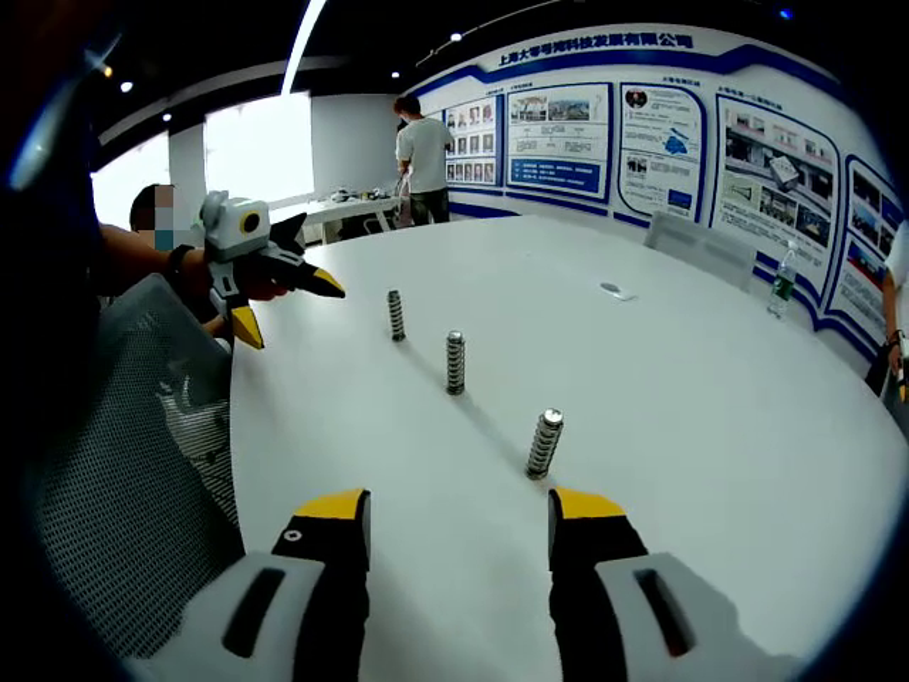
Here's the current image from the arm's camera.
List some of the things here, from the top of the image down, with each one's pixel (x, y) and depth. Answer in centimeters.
1. white table: [325, 210]; 185.4 cm
2. metal spring: [394, 299]; 31.2 cm
3. metal spring: [455, 340]; 23.7 cm
4. metal spring: [550, 425]; 16.3 cm

